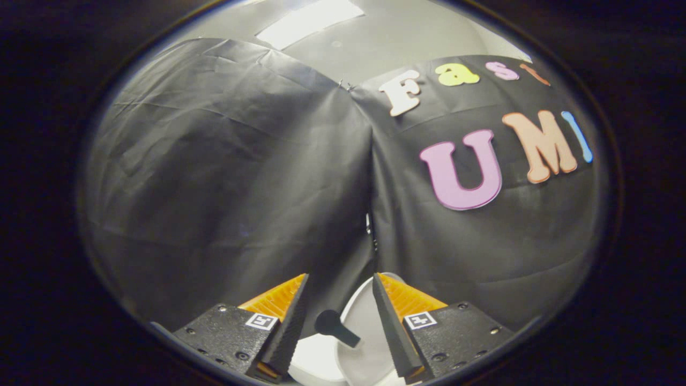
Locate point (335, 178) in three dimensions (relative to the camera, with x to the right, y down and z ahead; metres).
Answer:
(-0.039, -0.065, 0.527)

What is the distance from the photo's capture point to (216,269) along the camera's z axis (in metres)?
0.224

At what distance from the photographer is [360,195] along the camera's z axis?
1.945 feet

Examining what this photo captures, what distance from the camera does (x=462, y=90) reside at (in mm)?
553

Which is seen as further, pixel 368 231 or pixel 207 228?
pixel 368 231

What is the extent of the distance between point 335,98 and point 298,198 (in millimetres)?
783

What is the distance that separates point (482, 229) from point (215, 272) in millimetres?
729

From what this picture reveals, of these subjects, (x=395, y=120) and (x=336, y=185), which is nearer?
(x=336, y=185)

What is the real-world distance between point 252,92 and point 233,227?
1.770 feet

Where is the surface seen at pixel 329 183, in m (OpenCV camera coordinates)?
(-0.054, -0.044, 0.503)

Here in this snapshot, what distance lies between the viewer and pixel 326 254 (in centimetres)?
41.2

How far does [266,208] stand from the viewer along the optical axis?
35.6 centimetres

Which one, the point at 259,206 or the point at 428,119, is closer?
the point at 259,206

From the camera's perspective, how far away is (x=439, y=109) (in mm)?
631

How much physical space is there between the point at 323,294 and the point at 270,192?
31.5 centimetres

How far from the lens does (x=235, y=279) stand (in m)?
0.240

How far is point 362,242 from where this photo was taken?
1.763ft
